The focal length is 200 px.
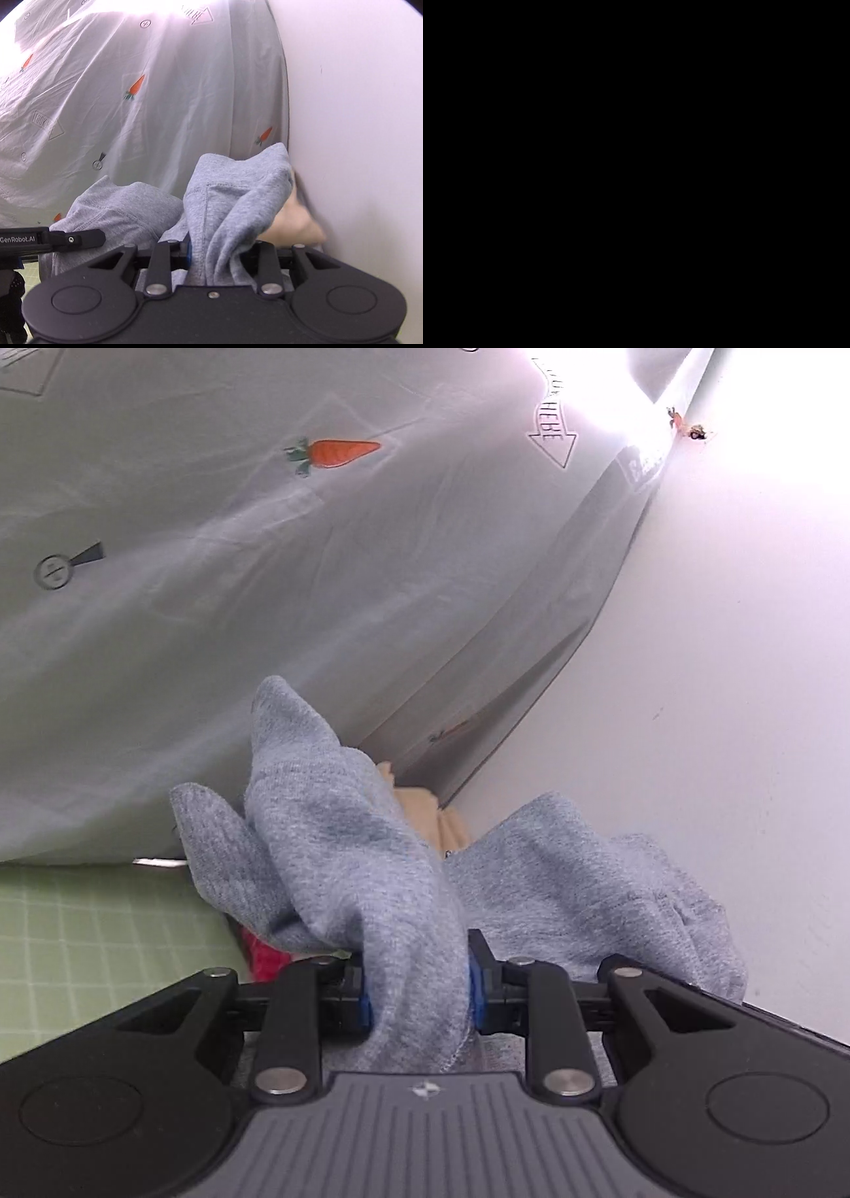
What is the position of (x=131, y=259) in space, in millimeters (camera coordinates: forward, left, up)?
(76, 37, -33)

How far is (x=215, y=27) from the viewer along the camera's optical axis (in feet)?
1.151

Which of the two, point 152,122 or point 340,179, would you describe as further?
point 152,122

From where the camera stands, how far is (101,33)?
339mm

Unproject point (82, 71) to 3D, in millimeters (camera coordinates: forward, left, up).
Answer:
(355, 339, 285)

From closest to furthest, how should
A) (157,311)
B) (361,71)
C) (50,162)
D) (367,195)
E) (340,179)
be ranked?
(157,311) → (361,71) → (367,195) → (340,179) → (50,162)

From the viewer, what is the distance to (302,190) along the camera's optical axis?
0.457 m

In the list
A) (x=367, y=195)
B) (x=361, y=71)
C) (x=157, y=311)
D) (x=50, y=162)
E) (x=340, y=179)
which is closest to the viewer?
(x=157, y=311)

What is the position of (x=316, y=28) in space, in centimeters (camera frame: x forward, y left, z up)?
(23.5, -17.9, 27.6)

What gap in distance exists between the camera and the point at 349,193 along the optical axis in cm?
28.8

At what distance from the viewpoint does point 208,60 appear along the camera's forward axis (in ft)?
1.247

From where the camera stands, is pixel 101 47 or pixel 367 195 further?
pixel 101 47

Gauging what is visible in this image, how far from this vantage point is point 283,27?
32.7 cm

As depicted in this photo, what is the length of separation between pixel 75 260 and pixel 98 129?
35.3cm

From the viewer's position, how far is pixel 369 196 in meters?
0.238

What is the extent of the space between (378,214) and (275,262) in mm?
263

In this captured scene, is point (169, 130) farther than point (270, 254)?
Yes

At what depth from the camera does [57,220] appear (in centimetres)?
49.3

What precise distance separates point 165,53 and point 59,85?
0.991ft

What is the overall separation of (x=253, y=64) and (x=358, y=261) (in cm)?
46.6

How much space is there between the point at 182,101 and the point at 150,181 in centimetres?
21.5

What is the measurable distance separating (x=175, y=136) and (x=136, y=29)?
0.998 feet

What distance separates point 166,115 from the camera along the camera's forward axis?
421 millimetres
